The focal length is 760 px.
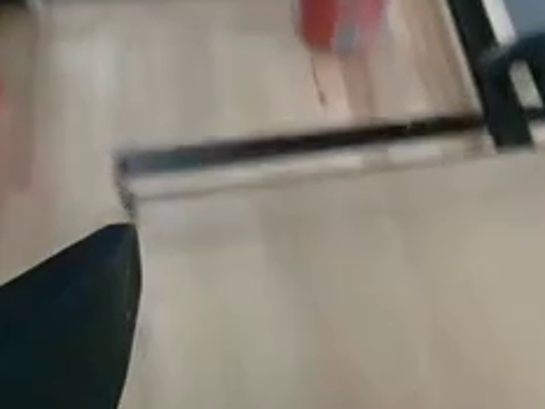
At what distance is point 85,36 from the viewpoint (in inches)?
21.32

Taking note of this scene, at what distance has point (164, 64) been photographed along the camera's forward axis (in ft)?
1.75

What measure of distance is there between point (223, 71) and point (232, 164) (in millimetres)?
257

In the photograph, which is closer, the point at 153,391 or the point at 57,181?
the point at 153,391

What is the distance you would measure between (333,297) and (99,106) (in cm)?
27.7

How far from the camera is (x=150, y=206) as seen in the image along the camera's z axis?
0.31 m

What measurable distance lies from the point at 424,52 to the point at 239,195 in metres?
0.28

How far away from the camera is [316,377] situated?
28.1cm

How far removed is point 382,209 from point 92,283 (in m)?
0.24

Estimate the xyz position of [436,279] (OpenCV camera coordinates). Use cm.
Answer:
(6.5, 2.9, 30.1)

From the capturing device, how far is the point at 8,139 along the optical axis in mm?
498

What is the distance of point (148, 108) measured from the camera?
514 mm

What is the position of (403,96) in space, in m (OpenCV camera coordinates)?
(0.093, -0.076, 0.527)

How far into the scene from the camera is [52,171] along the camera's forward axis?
0.49 metres

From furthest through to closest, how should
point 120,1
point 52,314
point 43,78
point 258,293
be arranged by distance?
1. point 120,1
2. point 43,78
3. point 258,293
4. point 52,314

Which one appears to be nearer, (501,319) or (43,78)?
(501,319)

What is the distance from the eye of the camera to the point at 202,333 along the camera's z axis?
288mm

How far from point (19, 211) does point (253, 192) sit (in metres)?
0.21

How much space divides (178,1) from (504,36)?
9.66 inches

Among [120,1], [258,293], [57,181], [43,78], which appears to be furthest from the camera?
[120,1]

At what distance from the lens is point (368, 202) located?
317mm

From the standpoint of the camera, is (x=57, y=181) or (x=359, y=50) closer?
(x=57, y=181)

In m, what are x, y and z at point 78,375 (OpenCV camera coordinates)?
(-0.021, 0.019, 0.087)
